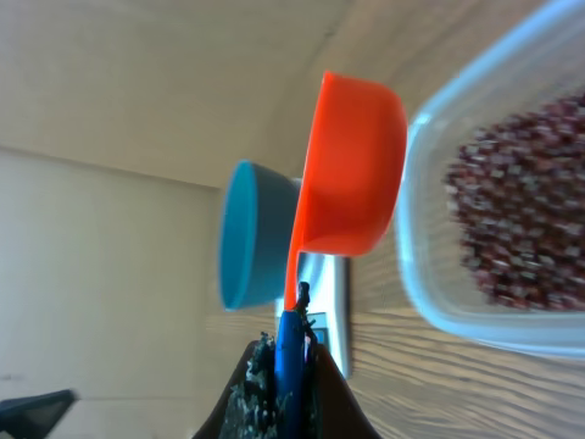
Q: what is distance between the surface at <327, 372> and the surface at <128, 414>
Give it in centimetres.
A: 121.0 cm.
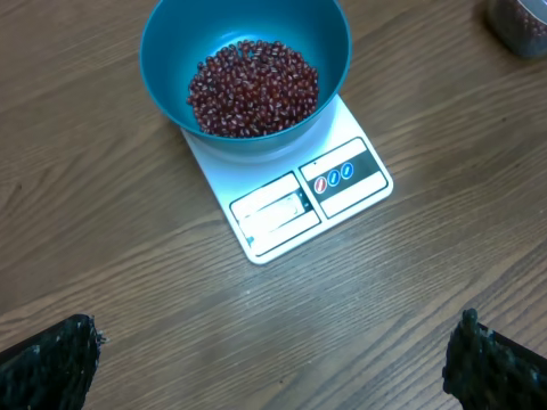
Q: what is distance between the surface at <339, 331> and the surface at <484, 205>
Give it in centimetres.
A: 18.5 cm.
